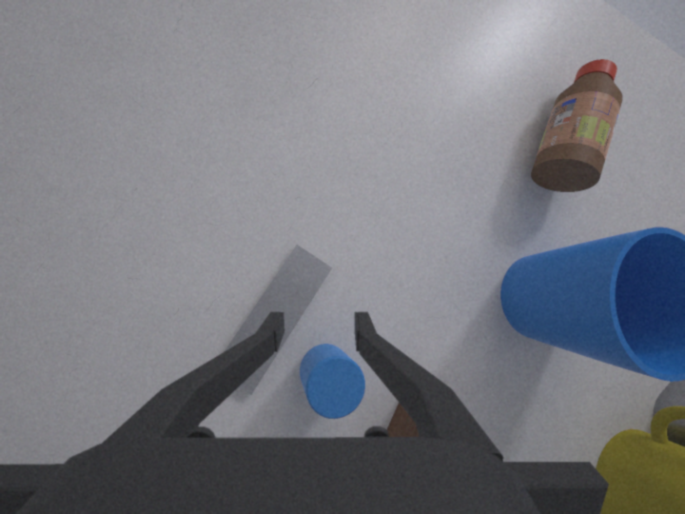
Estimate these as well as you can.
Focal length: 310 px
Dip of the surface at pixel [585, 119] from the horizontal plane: 36 degrees
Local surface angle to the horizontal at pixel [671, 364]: 86 degrees
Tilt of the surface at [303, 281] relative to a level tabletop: 0 degrees
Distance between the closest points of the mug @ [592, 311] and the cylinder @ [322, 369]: 138 mm
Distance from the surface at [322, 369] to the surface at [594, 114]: 289 mm
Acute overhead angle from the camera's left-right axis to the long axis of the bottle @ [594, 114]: 66 degrees
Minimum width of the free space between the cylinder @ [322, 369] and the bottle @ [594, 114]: 226 mm
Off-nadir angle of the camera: 14 degrees
